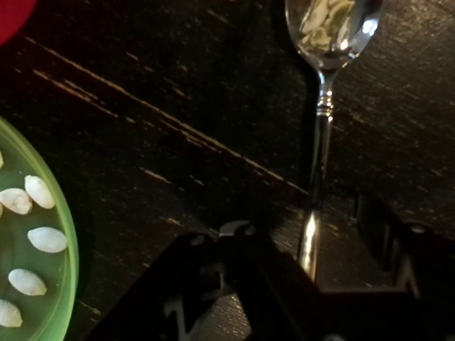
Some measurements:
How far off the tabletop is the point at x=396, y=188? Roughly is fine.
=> It's 0 centimetres up.
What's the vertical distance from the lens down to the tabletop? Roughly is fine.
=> The camera is at 17 centimetres.
